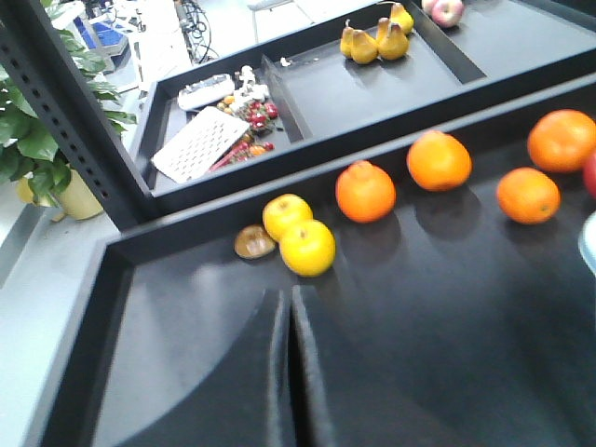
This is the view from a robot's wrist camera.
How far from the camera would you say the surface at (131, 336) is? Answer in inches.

Maybe 28.3 inches.

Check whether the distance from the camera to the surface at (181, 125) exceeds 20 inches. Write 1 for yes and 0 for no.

1

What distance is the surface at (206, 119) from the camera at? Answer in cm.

Approximately 117.2 centimeters.

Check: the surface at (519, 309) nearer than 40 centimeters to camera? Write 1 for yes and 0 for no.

0

